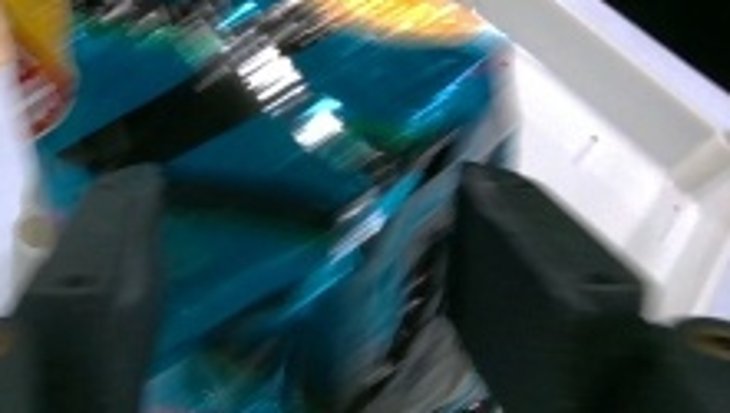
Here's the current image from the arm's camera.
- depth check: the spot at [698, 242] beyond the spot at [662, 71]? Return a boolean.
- False
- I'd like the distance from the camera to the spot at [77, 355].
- Maybe 0.070 m.
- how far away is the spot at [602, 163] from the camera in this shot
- It's 0.405 m away.
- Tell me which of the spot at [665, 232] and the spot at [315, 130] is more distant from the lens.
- The spot at [665, 232] is further.
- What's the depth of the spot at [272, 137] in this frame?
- The depth is 0.109 m.
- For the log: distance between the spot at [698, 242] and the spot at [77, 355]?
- Around 0.363 m.
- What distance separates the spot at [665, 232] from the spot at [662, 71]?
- About 0.137 m apart.
